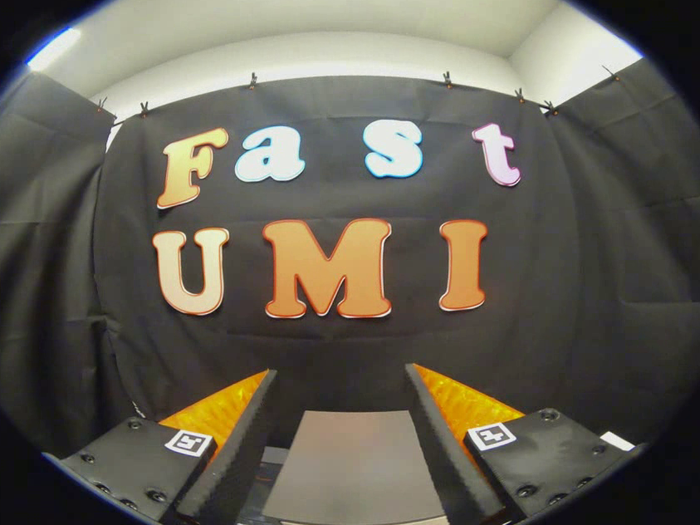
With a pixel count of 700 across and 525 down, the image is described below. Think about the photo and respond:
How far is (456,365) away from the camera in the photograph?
2.228 feet

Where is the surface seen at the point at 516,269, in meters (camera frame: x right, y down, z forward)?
(0.492, 0.026, 0.682)

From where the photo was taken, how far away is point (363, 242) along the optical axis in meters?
0.679

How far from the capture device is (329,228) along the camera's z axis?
2.238ft

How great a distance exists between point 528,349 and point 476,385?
0.218 metres

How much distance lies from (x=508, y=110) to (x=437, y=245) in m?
0.701

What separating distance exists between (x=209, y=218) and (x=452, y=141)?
0.774 metres

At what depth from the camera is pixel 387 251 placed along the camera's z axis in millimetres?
683

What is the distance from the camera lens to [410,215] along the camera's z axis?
2.245 feet

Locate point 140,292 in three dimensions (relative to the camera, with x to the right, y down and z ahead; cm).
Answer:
(-69.7, 12.1, 68.5)

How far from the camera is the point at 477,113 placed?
2.312 feet

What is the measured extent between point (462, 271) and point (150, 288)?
95.1 cm

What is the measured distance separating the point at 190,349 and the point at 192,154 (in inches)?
28.22

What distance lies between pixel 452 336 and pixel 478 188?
0.489 meters

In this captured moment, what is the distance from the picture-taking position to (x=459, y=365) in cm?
67.9

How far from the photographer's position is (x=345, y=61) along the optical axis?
73.0cm

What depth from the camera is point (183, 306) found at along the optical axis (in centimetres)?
67.7

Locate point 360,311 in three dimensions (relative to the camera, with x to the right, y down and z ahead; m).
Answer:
(0.028, 0.143, 0.677)
